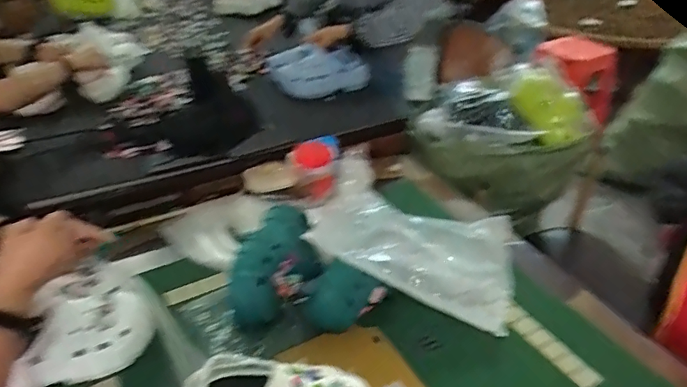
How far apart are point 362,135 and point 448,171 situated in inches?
9.53

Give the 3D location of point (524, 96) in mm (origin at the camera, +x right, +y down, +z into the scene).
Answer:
(460, -248, 1259)

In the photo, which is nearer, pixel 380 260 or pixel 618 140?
pixel 380 260

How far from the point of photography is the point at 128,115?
49.92 inches

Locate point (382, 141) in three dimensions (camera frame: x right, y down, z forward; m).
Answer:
(0.101, -0.136, 1.296)

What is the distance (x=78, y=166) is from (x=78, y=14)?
93.4 centimetres

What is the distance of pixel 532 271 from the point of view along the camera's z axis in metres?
0.948

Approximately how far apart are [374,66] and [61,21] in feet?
3.996

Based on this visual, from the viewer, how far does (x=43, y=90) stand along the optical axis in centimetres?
114.4

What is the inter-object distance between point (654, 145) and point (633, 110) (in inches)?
6.42

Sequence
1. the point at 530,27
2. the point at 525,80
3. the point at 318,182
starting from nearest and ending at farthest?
the point at 318,182 → the point at 525,80 → the point at 530,27

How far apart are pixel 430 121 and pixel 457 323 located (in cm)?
66.5

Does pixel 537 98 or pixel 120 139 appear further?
pixel 537 98

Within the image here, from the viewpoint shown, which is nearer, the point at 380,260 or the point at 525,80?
the point at 380,260

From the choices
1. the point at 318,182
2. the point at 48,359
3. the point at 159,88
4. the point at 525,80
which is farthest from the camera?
the point at 159,88

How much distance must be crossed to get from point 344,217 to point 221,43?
1.126 meters

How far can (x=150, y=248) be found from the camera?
3.409 feet

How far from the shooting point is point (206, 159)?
114.5 cm

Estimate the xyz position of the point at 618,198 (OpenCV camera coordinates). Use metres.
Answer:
(1.118, 0.019, 2.013)

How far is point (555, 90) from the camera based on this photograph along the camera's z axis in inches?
50.07

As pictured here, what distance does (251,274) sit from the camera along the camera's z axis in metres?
0.849

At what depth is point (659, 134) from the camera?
6.546 ft

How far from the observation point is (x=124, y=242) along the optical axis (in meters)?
1.055
